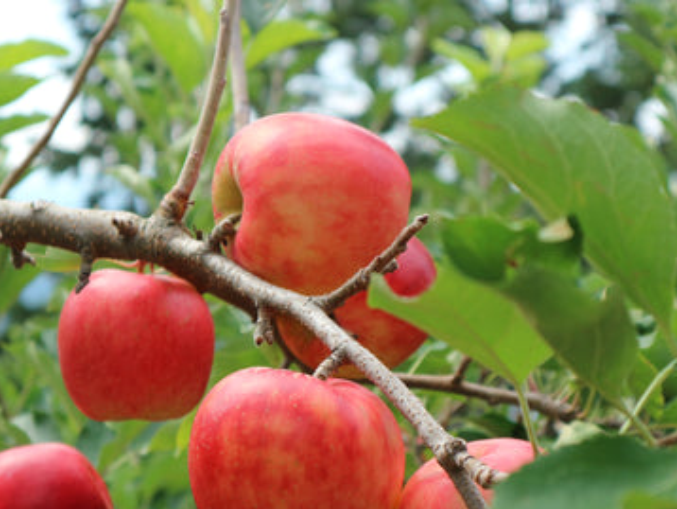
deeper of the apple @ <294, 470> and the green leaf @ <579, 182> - the apple
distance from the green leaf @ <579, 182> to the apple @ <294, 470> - 150 millimeters
